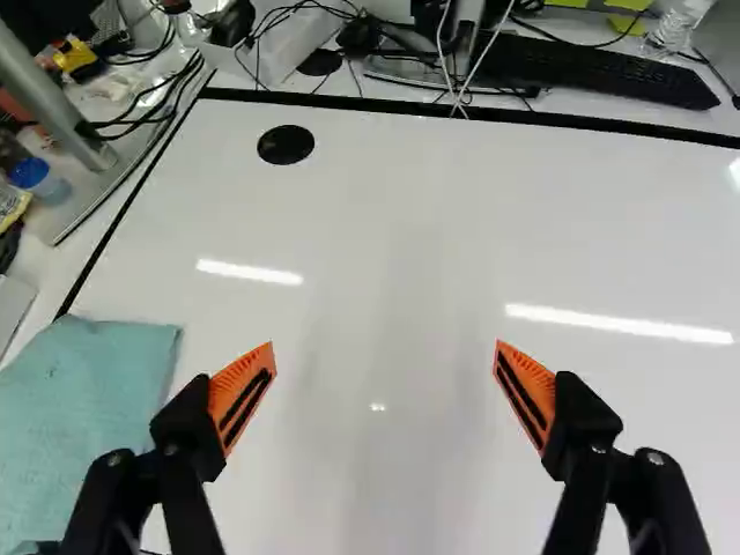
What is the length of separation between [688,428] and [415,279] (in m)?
0.313

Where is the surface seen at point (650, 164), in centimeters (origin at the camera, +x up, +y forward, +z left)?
(19.1, 41.5, -41.8)

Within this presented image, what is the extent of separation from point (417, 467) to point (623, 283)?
0.320 m

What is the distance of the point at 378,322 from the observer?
1.008 ft

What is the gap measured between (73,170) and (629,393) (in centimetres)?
84.9

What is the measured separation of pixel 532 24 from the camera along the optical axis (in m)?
0.582

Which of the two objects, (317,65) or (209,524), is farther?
(317,65)

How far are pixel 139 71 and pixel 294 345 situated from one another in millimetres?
746

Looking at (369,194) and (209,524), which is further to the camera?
(369,194)

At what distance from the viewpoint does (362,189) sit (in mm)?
388

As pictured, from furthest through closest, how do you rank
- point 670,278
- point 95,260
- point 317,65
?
point 317,65
point 95,260
point 670,278

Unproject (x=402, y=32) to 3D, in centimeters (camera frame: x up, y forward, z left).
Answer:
(49.9, 53.2, -4.4)

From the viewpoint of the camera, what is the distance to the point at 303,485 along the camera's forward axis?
0.243 metres

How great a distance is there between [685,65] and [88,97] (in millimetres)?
1209

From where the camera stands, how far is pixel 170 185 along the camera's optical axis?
0.385 meters

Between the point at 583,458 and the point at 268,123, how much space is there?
1.778ft

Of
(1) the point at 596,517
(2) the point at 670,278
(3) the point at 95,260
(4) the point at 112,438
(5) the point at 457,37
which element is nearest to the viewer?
(1) the point at 596,517

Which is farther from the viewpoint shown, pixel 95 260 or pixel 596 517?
pixel 95 260

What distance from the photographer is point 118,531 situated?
85 millimetres

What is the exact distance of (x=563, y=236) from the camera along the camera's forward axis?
0.358 meters

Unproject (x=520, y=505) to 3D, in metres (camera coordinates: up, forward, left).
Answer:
(-0.191, 0.239, -0.124)

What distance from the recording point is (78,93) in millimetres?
541

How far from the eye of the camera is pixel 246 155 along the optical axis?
1.354ft
